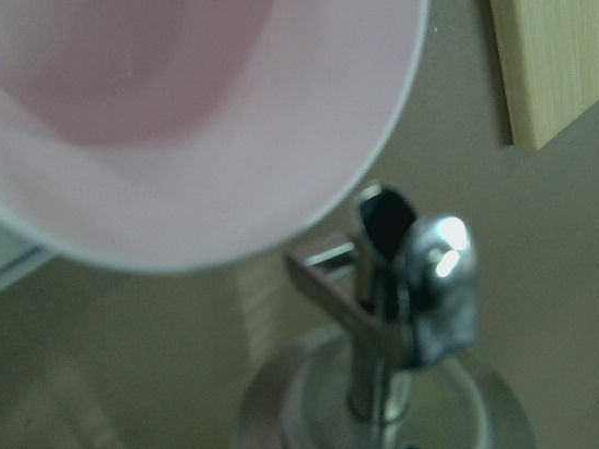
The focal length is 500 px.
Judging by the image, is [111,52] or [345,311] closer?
[111,52]

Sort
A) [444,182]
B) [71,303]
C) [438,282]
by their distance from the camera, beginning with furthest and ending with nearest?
[444,182] → [71,303] → [438,282]

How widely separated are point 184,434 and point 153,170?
0.19m

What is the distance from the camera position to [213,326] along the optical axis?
0.24 m

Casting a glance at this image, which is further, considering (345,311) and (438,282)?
(345,311)

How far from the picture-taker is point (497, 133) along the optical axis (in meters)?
0.29

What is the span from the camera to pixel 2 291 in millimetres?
186

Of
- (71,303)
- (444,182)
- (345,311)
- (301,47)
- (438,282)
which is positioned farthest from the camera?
(444,182)

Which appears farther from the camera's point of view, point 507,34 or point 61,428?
point 507,34

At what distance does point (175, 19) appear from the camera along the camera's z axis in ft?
0.44

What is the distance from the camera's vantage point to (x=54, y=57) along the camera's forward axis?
127 mm

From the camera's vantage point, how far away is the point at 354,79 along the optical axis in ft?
0.32

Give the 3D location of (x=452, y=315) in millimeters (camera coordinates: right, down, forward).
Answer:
(41, 24, 133)

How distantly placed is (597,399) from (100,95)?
617 mm

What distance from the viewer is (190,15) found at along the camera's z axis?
134 mm

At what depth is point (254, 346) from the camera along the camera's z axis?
0.26 meters

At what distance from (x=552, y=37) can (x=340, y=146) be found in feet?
0.74

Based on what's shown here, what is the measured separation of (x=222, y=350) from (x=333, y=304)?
0.11 m

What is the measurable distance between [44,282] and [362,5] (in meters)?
0.16

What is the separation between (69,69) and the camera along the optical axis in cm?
13.0

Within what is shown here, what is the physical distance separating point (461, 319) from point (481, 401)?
77mm

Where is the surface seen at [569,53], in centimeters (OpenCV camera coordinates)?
(15.0, -9.5, 27.4)

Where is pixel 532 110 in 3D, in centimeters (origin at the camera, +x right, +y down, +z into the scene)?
(13.0, -6.4, 27.7)
